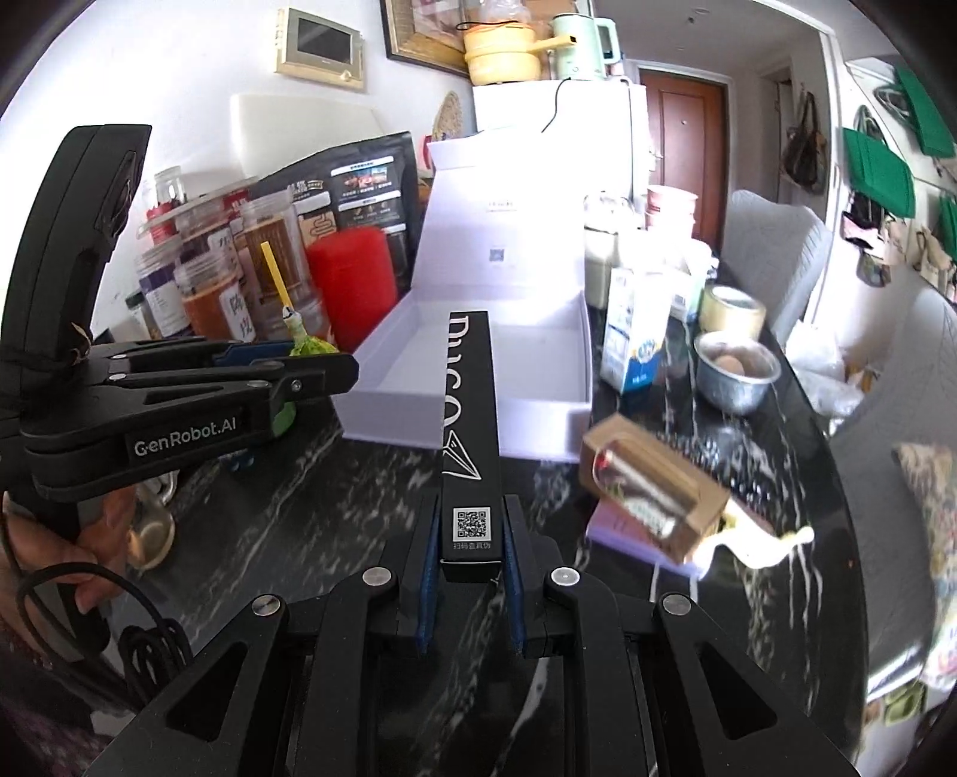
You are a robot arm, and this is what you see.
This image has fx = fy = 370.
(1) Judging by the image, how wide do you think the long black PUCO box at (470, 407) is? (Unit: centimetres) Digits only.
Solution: 1.8
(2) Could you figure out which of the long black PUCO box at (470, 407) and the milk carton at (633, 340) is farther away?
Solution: milk carton
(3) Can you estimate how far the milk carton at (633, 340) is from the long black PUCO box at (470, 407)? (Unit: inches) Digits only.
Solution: 9.6
